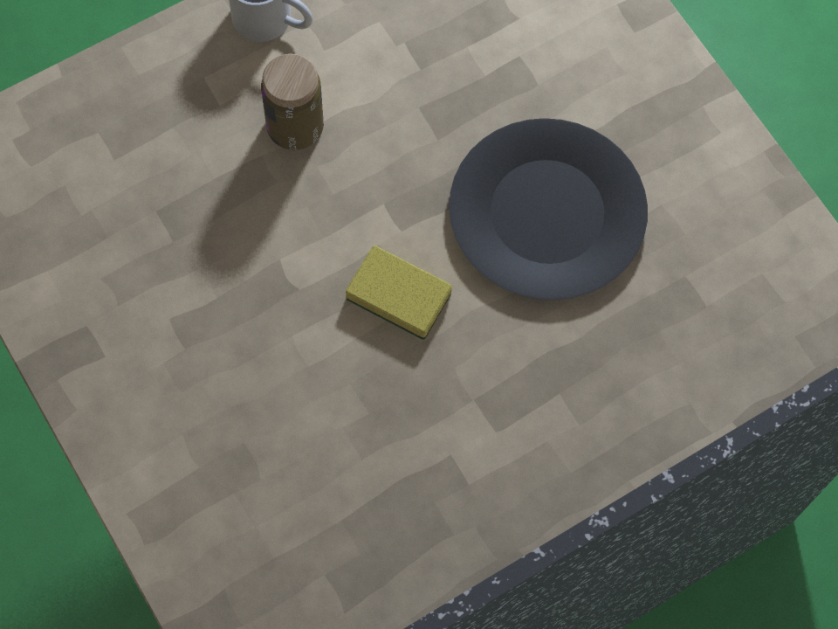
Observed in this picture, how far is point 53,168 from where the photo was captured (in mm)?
1981

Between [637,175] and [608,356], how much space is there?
225 mm

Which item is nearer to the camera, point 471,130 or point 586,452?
point 586,452

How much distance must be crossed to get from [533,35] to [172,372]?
1.989 ft

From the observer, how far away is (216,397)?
1883 mm

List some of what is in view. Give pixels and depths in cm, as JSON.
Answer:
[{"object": "jar", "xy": [292, 101], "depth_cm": 188.6}, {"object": "plate", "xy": [548, 209], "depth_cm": 197.0}]

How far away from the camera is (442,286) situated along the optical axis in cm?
191.1

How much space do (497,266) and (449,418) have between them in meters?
0.188

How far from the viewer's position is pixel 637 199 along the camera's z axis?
1.966m

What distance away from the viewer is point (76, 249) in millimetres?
1945

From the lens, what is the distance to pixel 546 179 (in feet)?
6.509

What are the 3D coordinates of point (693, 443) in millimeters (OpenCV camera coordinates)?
(306, 144, 1875)

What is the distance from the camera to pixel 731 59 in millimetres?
2938

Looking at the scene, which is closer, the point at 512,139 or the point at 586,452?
the point at 586,452

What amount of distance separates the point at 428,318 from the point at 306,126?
0.874ft

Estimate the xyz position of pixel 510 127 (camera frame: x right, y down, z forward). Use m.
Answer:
(0.108, -0.221, 1.995)

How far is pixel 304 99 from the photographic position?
1.888m

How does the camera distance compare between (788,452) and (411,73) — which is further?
(411,73)
